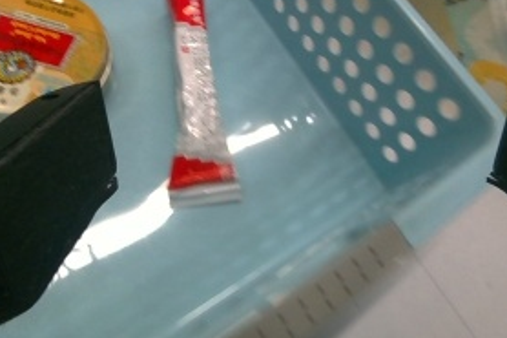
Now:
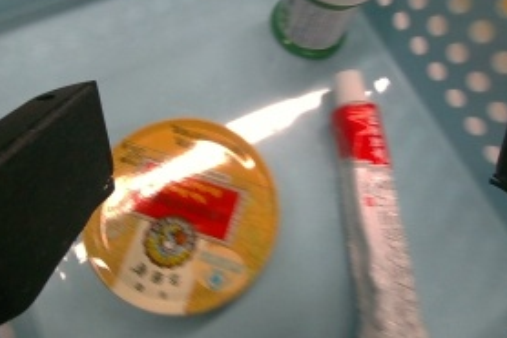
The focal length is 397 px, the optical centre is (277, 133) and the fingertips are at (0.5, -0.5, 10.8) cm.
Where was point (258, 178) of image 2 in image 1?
[91, 27]
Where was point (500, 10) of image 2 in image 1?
out of view
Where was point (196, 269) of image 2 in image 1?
[32, 85]
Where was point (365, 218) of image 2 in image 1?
[181, 60]
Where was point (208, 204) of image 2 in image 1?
[47, 43]
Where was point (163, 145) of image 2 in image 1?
[14, 3]
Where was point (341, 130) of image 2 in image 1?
[171, 6]
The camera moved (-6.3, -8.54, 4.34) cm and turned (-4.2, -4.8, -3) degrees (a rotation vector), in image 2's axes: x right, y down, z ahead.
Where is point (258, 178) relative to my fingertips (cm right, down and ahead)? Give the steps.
Match in image 1: (91, 27)
Lens distortion: small
With the camera's turn undone = (91, 27) rotated by (4.2, 4.8, 3) degrees = (133, -9)
Disparity in y = -9 − 178 = -187 px
Pixels from centre = -9 − 133 = -142 px
Depth = (focal length × move down − pixels from centre × move ahead) ÷ disparity = (397 × (-8.54) − (-142) × 4.34) ÷ (-187) = (-3390.38 − (-616.28)) ÷ (-187) = -2774.1 ÷ (-187) = 14.8 cm
Right of the camera = (x − centre x) × depth ÷ focal length = (258 − 277) × 14.8 ÷ 397 = -0.7 cm
Down from the camera = (y − centre y) × depth ÷ focal length = (178 − 133) × 14.8 ÷ 397 = 1.7 cm
From the fingertips = (right, down, depth) − fingertips = (-0.7, 1.7, 14.8) − (0.5, -0.5, 10.8) = (-1.2, 2.2, 4.0) cm
Would the fingertips close on that exact spot? no
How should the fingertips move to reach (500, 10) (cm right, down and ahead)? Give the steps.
Match in image 1: out of view, so can't triangulate
Depth by eye ≈ 14.4 cm
Right of the camera = (x − centre x) × depth ÷ focal length = (500 − 277) × 14.4 ÷ 397 = 8.1 cm
Down from the camera = (y − centre y) × depth ÷ focal length = (10 − 133) × 14.4 ÷ 397 = -4.5 cm
From the fingertips = (right, down, depth) − fingertips = (8.1, -4.5, 14.4) − (0.5, -0.5, 10.8) = (7.6, -4.0, 3.6) cm
Would the fingertips close on that exact spot? no
